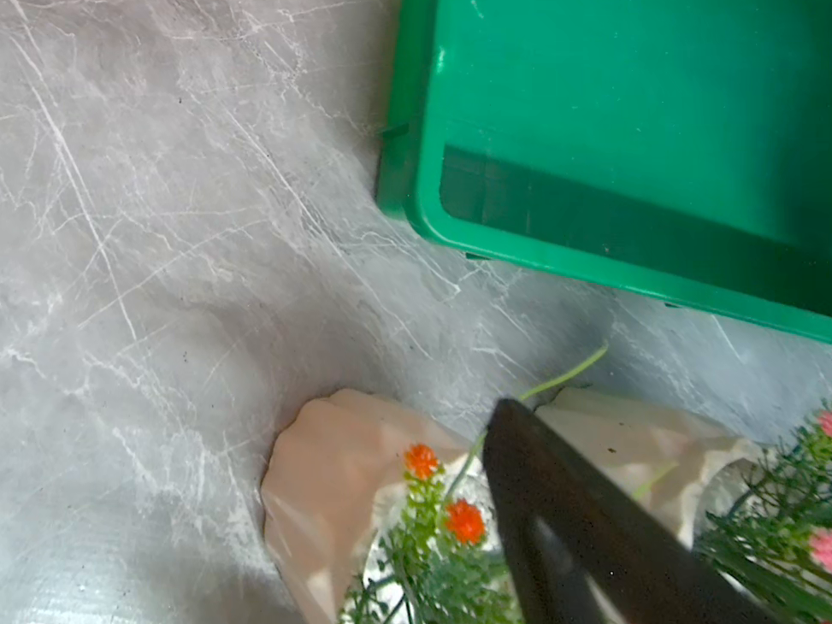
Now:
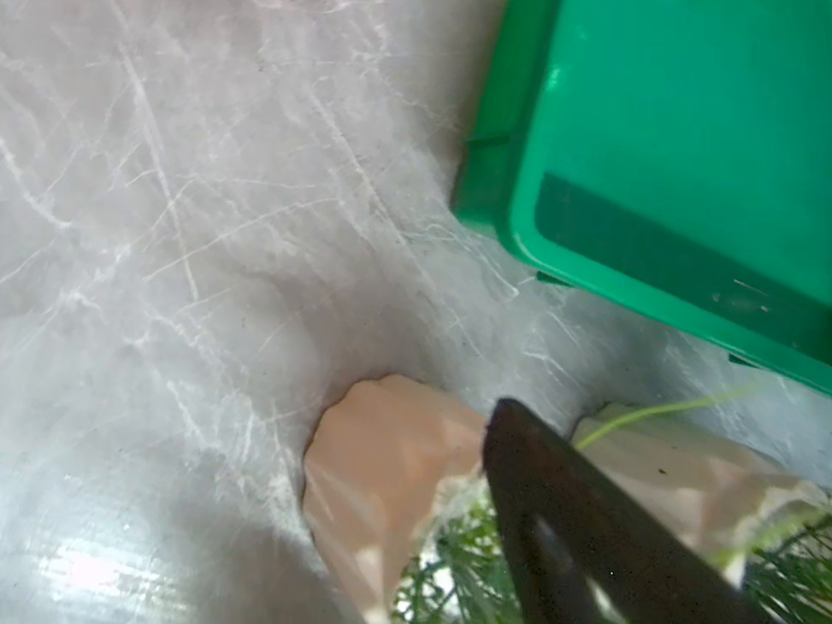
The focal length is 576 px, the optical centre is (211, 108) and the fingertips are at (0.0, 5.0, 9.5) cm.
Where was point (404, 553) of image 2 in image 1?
[348, 572]
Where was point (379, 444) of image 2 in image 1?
[323, 462]
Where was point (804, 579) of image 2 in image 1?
[747, 539]
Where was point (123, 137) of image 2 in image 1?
[46, 184]
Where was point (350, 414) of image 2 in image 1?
[299, 435]
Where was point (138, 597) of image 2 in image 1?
out of view
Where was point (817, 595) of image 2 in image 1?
[764, 553]
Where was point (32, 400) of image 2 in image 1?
out of view
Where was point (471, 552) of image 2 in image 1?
[417, 562]
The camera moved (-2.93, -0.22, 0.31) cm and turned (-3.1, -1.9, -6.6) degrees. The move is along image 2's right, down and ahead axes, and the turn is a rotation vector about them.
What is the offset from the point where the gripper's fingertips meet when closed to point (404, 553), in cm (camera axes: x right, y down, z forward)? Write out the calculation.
Same point in image 1: (348, 572)
Lens distortion: small
Corrected for the turn = (348, 572) rotated by (3.1, 1.9, 6.6) degrees = (311, 539)
Disparity in x = 311 − 404 = -93 px
Pixels from centre = 311 − 211 = 100 px
Depth = (focal length × move right − pixels from centre × move ahead) ÷ disparity = (576 × (-2.93) − 100 × 0.31) ÷ (-93) = (-1687.68 − 31) ÷ (-93) = -1718.68 ÷ (-93) = 18.5 cm
Right of the camera ≈ 6.2 cm
Down from the camera ≈ 13.4 cm
Offset = (right, down, depth) − fingertips = (6.2, 13.4, 18.5) − (0.0, 5.0, 9.5) = (6.2, 8.4, 9.0) cm
Is that point where the fingertips would close? no
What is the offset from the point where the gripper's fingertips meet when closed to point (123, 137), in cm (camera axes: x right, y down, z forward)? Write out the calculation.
Same point in image 1: (46, 184)
Lens distortion: small
Corrected for the turn = (46, 184) rotated by (3.1, 1.9, 6.6) degrees = (61, 134)
Disparity in x = 61 − 123 = -62 px
Pixels from centre = 61 − 211 = -150 px
Depth = (focal length × move right − pixels from centre × move ahead) ÷ disparity = (576 × (-2.93) − (-150) × 0.31) ÷ (-62) = (-1687.68 − (-46.5)) ÷ (-62) = -1641.18 ÷ (-62) = 26.5 cm
Right of the camera = (x − centre x) × depth ÷ focal length = (123 − 211) × 26.5 ÷ 576 = -4.0 cm
Down from the camera = (y − centre y) × depth ÷ focal length = (137 − 108) × 26.5 ÷ 576 = 1.3 cm
Offset = (right, down, depth) − fingertips = (-4.0, 1.3, 26.5) − (0.0, 5.0, 9.5) = (-4.0, -3.7, 17.0) cm
Is that point where the fingertips would close? no
